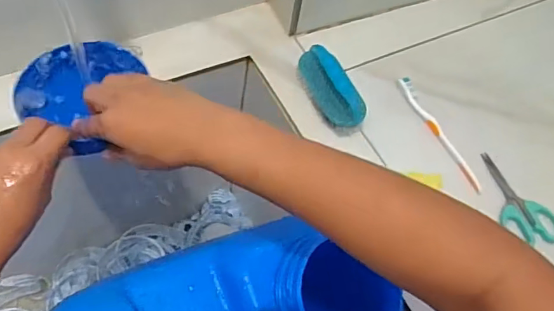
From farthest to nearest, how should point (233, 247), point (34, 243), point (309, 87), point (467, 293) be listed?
point (34, 243)
point (309, 87)
point (233, 247)
point (467, 293)

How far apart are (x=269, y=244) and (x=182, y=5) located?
36.0cm

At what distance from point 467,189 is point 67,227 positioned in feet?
2.167

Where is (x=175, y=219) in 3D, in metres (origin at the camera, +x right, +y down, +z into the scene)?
(-0.191, 0.119, 0.900)

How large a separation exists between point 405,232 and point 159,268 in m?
0.250

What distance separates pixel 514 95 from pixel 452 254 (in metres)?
0.463

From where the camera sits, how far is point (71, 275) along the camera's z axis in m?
0.843

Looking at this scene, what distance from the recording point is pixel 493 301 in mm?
277

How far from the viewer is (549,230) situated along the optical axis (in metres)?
0.563

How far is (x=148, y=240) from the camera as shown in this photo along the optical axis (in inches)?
34.11

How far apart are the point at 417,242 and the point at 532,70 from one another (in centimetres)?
48.1

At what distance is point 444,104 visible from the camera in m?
0.651

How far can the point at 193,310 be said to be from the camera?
450mm

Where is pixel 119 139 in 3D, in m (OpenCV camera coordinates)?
(-0.119, -0.012, 0.364)

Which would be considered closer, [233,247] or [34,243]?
[233,247]

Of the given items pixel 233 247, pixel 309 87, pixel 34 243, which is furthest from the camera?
pixel 34 243

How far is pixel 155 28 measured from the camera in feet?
2.155

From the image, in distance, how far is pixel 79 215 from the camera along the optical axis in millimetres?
866

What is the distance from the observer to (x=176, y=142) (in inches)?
14.09

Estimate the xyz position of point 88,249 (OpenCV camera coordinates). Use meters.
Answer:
(-0.342, 0.171, 0.864)

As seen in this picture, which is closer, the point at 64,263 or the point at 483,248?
the point at 483,248

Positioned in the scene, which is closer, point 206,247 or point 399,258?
point 399,258

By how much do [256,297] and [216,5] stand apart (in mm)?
413
